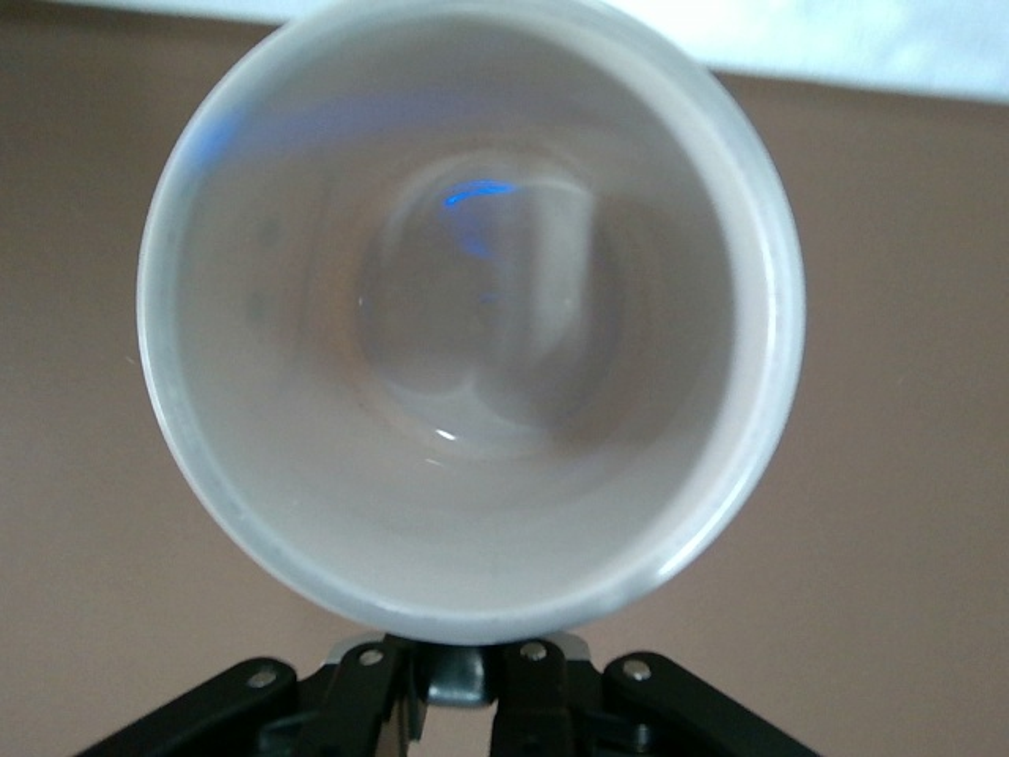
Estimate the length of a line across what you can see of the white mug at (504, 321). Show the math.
Real size: about 9.5 cm
Edge pixels: (139, 321), (803, 321)
Size in the image = 803 - 139 = 664 px
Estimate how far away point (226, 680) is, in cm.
10.8
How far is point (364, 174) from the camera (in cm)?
13.6
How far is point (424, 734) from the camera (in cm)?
25.2
